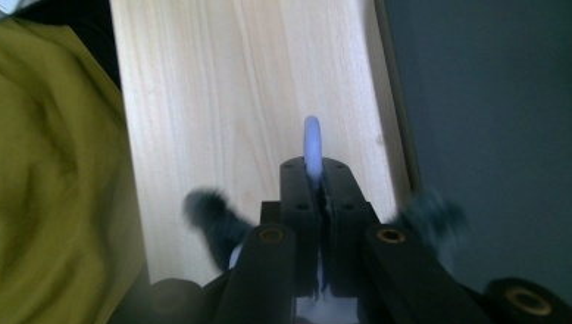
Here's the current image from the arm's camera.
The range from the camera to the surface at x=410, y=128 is 17 centimeters.
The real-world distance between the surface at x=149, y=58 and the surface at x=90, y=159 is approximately 10 centimeters.
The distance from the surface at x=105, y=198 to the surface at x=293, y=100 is 17 centimeters.
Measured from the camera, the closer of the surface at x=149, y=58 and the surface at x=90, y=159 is the surface at x=149, y=58.
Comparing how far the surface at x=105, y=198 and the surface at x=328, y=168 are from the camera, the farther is the surface at x=105, y=198.
